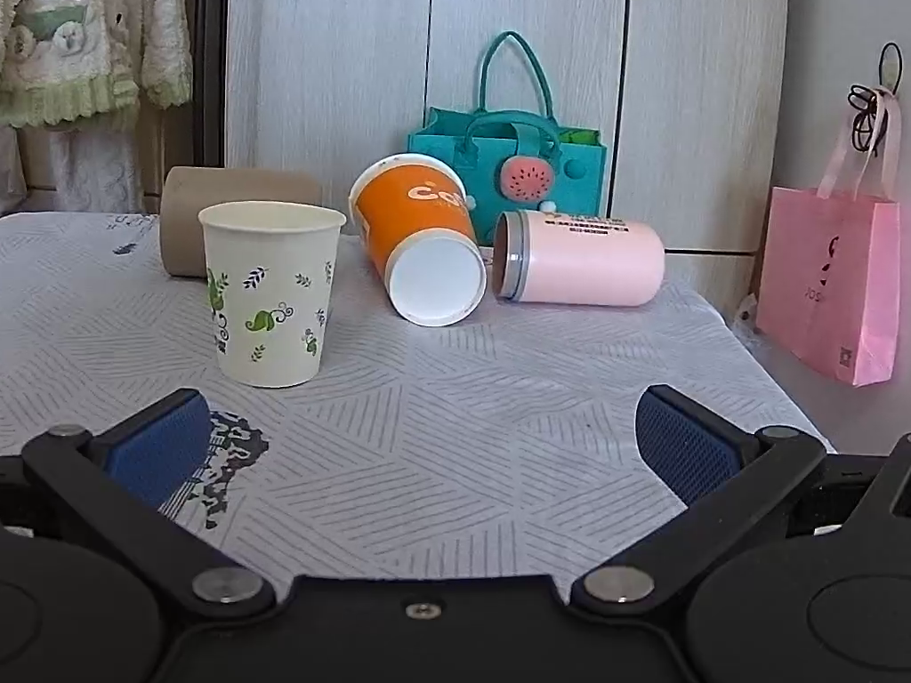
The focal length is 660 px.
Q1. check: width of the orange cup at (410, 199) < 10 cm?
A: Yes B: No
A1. A

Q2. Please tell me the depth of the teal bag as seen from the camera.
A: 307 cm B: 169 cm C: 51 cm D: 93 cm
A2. D

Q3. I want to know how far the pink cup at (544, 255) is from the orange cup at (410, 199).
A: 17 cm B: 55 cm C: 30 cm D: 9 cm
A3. D

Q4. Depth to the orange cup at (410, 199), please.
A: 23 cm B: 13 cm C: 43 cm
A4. C

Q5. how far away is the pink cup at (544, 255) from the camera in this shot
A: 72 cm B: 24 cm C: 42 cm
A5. C

